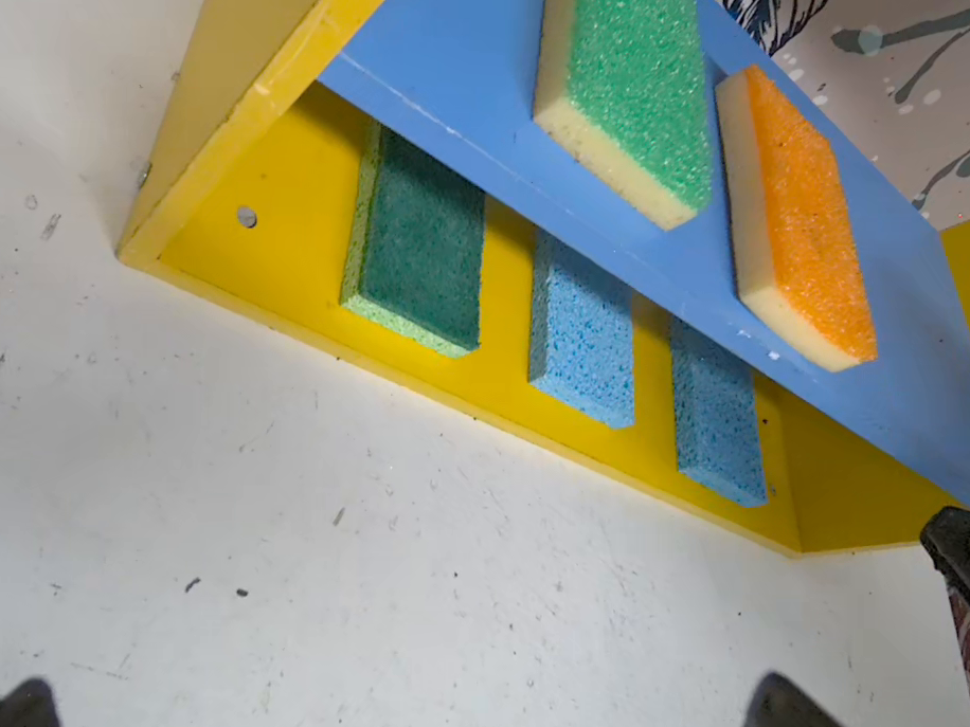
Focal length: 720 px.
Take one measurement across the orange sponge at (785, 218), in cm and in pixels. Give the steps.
True size ~ 12.8 cm
Edge pixels: (751, 67), (818, 365)
Size in the image = sqrt((818 - 751)**2 + (365 - 67)**2) = 305 px
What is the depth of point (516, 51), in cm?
24.1
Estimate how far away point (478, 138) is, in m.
0.211
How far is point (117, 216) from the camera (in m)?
0.289
